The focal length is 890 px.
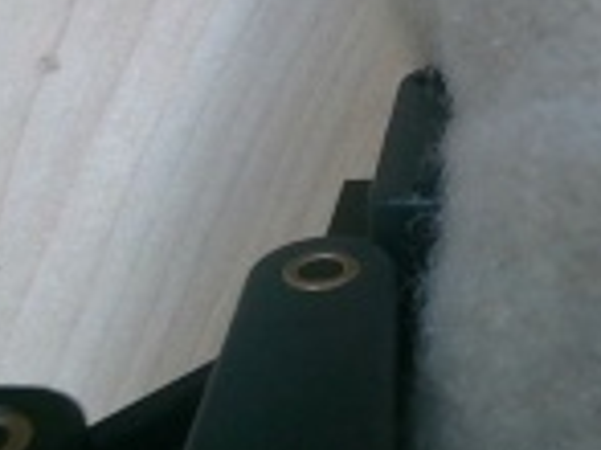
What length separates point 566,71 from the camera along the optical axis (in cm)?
7.1

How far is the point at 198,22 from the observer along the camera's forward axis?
7.48 inches

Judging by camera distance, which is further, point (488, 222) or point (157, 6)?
point (157, 6)

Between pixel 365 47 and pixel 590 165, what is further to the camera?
pixel 365 47

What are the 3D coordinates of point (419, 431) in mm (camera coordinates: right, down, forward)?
(9, 16, 71)

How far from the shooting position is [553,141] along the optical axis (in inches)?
2.68

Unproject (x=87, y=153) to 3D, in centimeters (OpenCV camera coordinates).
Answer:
(-4.0, -1.4, 18.7)

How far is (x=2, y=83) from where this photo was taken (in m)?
0.192

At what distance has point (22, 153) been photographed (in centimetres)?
18.8

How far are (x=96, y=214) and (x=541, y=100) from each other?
12.6 centimetres

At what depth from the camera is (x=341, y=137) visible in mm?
181

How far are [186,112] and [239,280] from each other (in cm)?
3.6

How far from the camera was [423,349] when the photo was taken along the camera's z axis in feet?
0.244

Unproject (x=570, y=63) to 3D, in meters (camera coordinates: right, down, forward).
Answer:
(0.022, -0.013, 0.071)

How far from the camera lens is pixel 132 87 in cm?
18.9

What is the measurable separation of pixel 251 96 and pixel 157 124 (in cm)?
1.9

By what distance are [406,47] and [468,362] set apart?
0.125 m

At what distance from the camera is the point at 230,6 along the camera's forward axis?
19.0 centimetres

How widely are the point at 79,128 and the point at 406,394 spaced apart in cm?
13.0

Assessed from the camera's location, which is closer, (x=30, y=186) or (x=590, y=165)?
(x=590, y=165)
